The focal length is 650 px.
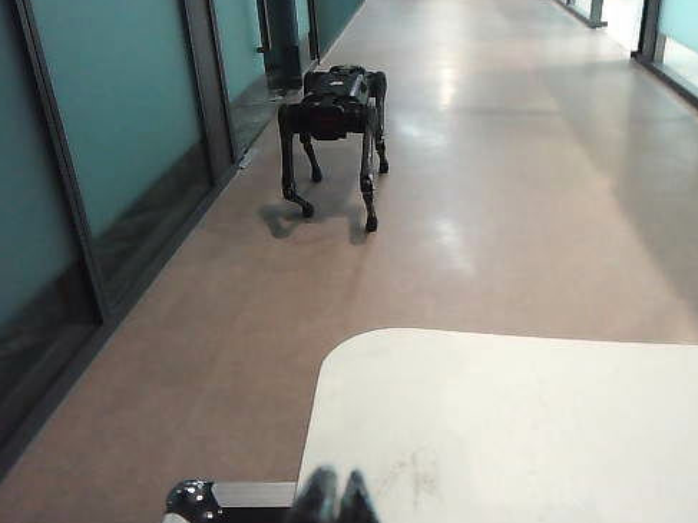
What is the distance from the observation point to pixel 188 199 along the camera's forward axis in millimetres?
2181

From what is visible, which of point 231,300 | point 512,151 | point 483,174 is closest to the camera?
point 231,300

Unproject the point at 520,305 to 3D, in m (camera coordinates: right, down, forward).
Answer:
(0.455, 0.118, 1.699)

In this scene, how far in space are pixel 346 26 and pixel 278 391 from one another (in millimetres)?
3925

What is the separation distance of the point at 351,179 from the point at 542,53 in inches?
89.01

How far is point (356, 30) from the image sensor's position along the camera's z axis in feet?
15.79

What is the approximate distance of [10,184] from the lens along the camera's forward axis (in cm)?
134.3

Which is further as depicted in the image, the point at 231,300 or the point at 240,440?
the point at 231,300

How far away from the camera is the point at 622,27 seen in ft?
13.38

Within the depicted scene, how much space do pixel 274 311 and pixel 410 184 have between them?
906 mm

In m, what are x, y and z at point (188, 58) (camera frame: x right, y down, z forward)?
(-0.513, -0.655, 2.122)

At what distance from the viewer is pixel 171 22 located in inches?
78.56

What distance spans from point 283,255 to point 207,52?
31.08 inches

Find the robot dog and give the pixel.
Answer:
(336, 106)

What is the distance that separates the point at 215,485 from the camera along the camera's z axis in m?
0.59

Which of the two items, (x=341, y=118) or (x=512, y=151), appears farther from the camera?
(x=512, y=151)

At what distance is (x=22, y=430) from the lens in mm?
1372

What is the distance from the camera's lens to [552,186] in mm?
2337
